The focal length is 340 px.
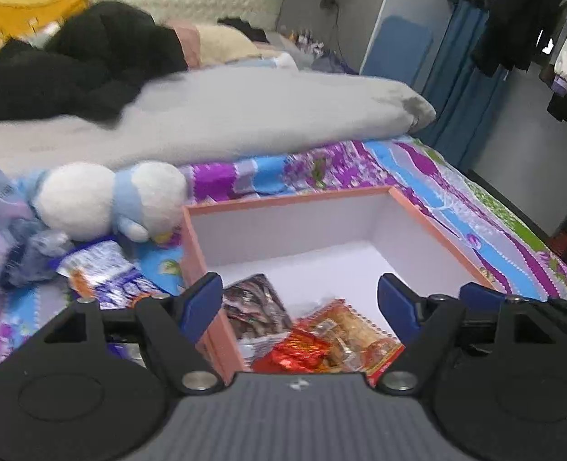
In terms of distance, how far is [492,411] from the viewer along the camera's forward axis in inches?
1.83

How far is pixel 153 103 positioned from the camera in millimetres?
716

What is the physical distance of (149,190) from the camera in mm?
430

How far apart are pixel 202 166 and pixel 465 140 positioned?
2216mm

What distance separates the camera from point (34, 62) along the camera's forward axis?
1.688 ft

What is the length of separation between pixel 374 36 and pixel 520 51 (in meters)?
0.895

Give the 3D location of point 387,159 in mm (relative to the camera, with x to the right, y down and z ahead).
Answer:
(275, -185, 862)

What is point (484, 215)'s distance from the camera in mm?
766

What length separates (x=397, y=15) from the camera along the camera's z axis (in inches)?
65.86

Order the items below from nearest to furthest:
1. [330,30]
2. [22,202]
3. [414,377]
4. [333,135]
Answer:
[414,377] → [22,202] → [333,135] → [330,30]

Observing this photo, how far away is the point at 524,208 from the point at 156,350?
2.565 m

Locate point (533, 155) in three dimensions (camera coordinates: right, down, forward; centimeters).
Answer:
(169.0, -47.0, 180.9)

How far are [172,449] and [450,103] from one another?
102.49 inches

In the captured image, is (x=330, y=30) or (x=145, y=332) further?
(x=330, y=30)

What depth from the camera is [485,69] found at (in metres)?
1.273

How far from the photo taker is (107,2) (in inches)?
26.30

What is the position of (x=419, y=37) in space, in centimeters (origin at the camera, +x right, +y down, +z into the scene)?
(72.2, -102.1, 149.5)

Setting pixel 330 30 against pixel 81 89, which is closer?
pixel 81 89

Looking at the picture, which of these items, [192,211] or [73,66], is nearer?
[192,211]

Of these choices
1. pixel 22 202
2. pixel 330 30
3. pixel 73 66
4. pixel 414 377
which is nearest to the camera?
pixel 414 377

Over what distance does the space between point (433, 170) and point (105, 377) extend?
0.974 m

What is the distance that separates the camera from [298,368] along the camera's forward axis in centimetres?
35.0

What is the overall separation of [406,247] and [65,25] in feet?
3.077
